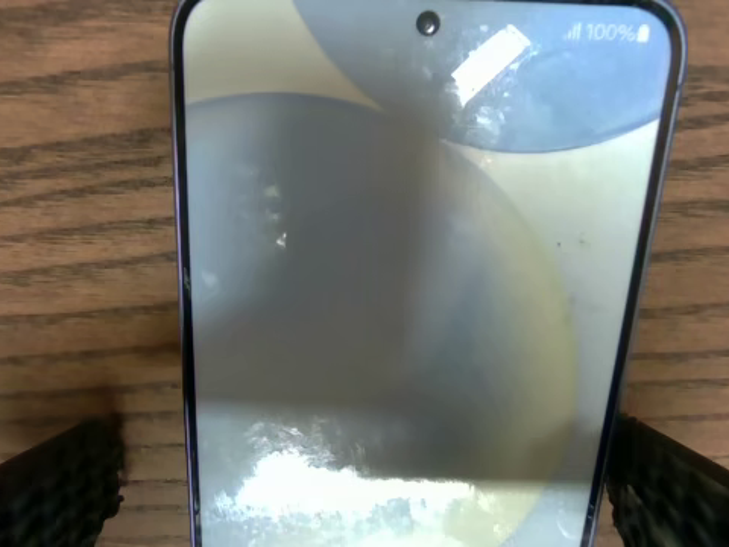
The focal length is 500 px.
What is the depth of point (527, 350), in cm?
8.3
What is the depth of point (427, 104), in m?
0.073
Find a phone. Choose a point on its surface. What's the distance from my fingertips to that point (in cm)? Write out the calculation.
Where the fingertips would meet: pixel (344, 449), depth ≈ 9.5 cm
Phone: pixel (424, 139), depth ≈ 7.4 cm
Ahead = object depth - fingertip depth = 7.4 - 9.5 = -2.1 cm
Right of the fingertips ≈ 1.2 cm
Down from the fingertips ≈ -5.4 cm
Straight-line distance = √(ahead² + right² + down²) = √((-2.1)² + 1.2² + (-5.4)²) = 5.9 cm
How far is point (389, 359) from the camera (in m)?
0.083
